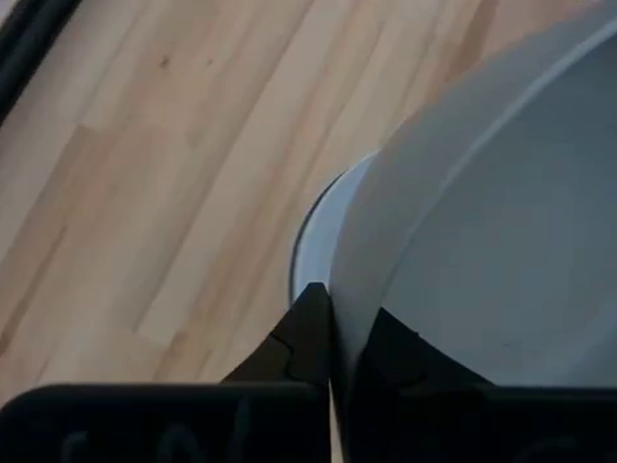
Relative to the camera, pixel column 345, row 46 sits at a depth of 309 millimeters.
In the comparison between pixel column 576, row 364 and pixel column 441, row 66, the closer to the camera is pixel column 576, row 364.
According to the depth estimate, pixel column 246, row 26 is 294 millimeters from the camera.
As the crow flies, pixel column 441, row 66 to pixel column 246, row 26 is 152 millimeters.
